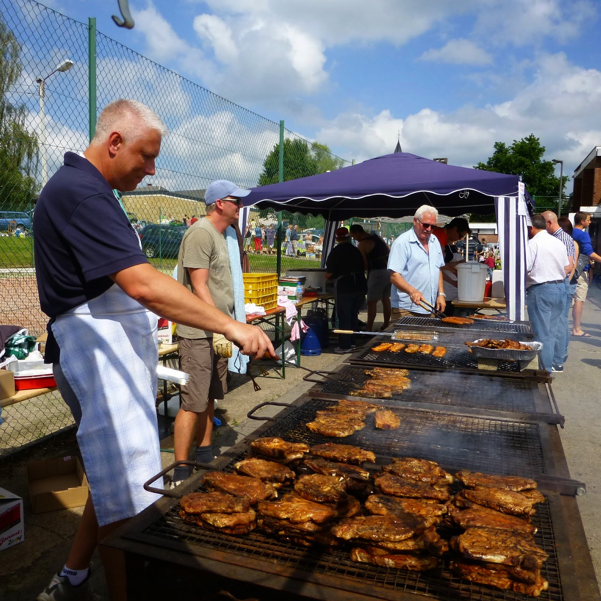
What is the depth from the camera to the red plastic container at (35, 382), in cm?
370.1
